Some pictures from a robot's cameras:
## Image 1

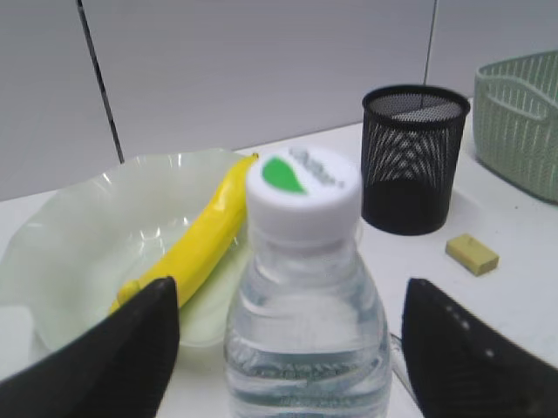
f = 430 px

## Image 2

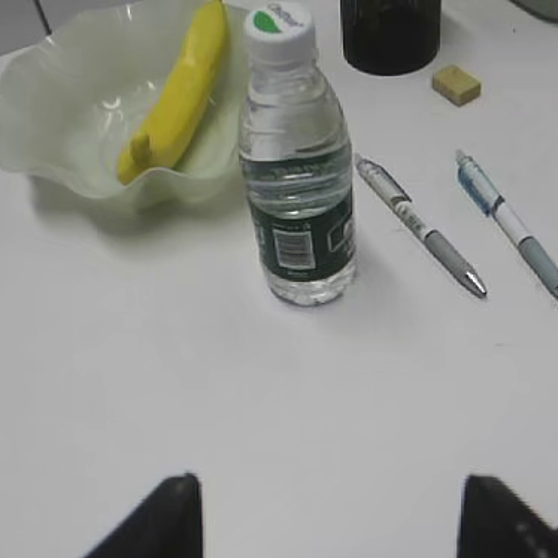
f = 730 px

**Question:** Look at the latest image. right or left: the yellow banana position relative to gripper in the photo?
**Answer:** left

